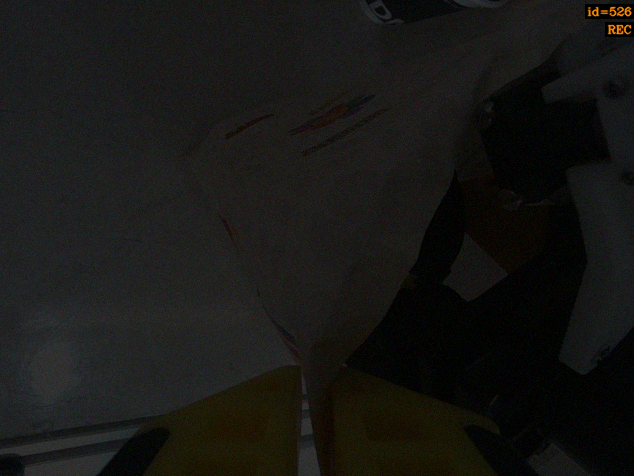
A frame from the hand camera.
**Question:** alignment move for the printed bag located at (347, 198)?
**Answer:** 0.3 inches right, then 1.7 inches up.

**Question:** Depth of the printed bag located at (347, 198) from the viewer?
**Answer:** Roughly 3.4 inches.

